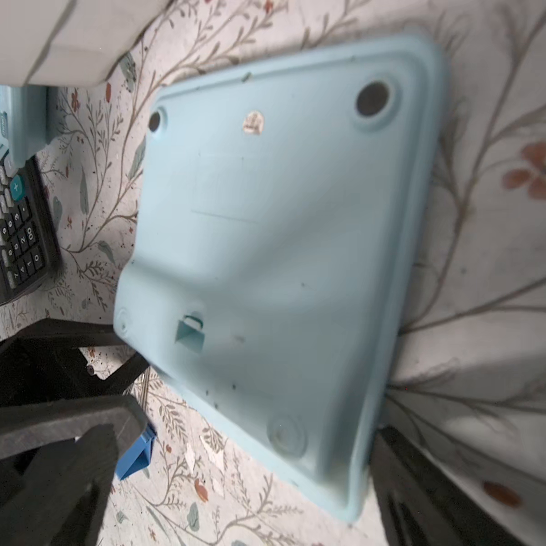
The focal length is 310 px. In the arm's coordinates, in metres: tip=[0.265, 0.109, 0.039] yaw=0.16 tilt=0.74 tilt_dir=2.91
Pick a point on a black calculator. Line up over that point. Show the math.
Black calculator: at (5, 220)
Where the gripper would land: (250, 438)
Error right in the image ≈ -0.329 m
Error up in the image ≈ 0.048 m
Image right, in the arm's axes = (cos(yaw), sin(yaw)) = (cos(0.16), sin(0.16)) = (0.987, 0.159)
Image up, in the arm's axes = (-sin(yaw), cos(yaw)) = (-0.159, 0.987)
Move = error right × image right + error up × image up = -0.329 × (0.987, 0.159) + 0.048 × (-0.159, 0.987) = (-0.332, -0.005) m
New position = tip + move = (0.265, 0.109) + (-0.332, -0.005) = (-0.067, 0.104) m
Distance to move = √((-0.332)² + (-0.005)²) = 0.332 m
Lined up to begin with (within 0.02 m)? 0.332 ≥ 0.02, so no
